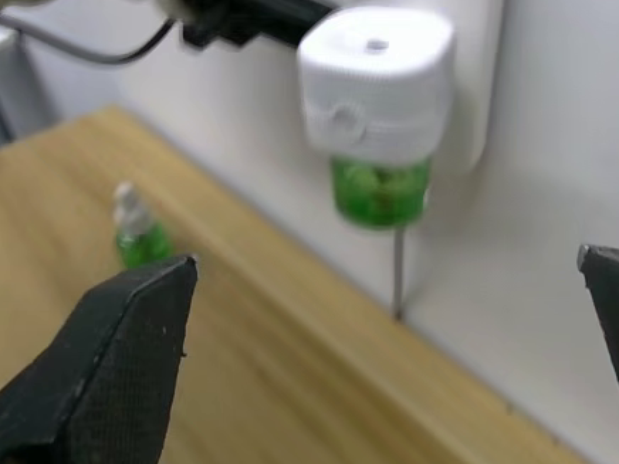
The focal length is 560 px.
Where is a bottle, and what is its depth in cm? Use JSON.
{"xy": [142, 243], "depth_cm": 47.1}
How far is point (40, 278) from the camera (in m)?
0.47
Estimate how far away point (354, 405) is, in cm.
38.2
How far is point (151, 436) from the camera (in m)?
0.08
